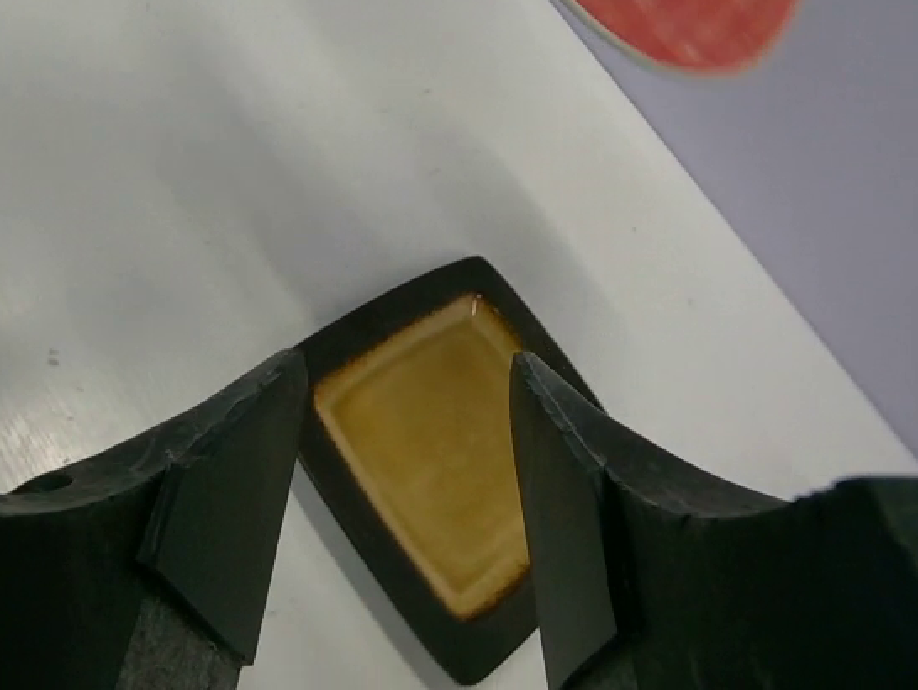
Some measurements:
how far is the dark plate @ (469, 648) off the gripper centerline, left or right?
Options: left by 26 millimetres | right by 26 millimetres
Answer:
right by 26 millimetres
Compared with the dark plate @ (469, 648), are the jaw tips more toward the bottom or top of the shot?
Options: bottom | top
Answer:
top
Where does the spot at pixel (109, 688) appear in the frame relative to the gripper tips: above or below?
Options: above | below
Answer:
below
